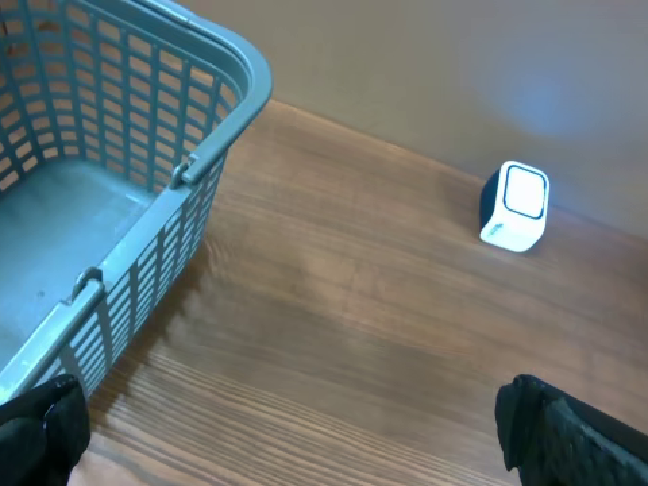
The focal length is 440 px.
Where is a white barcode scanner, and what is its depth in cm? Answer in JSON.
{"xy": [516, 191], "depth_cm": 70.2}
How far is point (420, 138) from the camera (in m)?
0.790
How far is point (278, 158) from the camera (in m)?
0.723
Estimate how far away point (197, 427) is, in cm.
47.1
